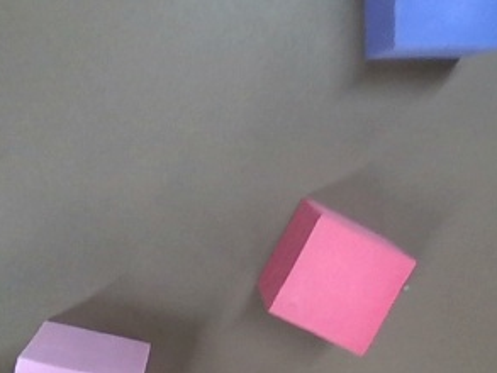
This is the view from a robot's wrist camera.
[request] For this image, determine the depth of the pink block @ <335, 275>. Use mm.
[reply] ~344 mm.
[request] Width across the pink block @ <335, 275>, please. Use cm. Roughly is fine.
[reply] ~7 cm.
